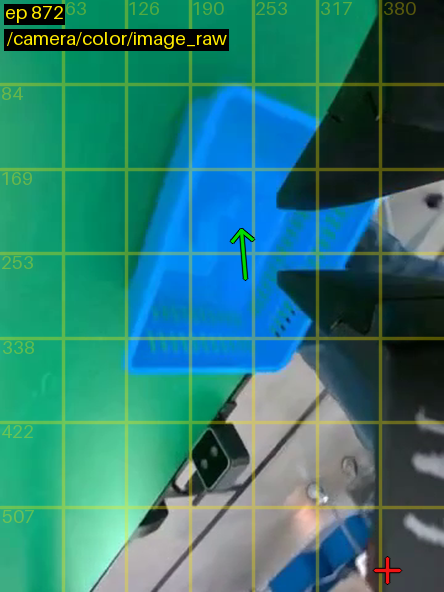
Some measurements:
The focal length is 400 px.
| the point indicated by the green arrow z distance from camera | 27cm. |
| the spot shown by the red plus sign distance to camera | 4cm. |
